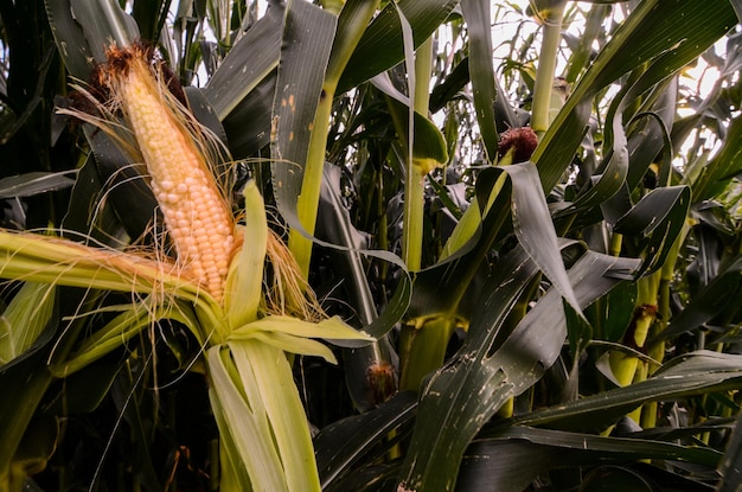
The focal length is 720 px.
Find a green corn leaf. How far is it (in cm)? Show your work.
Pixel: (248, 263)
Endpoints: (238, 325), (254, 181)
Size in pixels = sqrt((254 - 238)^2 + (325 - 181)^2) = 145 px
Real size: about 9.9 cm
Distance from the camera = focal length * real size / size in pixels = 720 * 9.9 / 145 = 49.2 cm
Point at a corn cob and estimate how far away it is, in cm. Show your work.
Pixel: (174, 168)
Endpoints: (122, 48), (222, 296)
Size in pixels = sqrt((222 - 122)^2 + (296 - 48)^2) = 267 px
Real size: about 19.5 cm
Distance from the camera = focal length * real size / size in pixels = 720 * 19.5 / 267 = 52.6 cm
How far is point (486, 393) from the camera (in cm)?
56.7
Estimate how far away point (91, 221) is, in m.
0.595
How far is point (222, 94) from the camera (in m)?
0.643
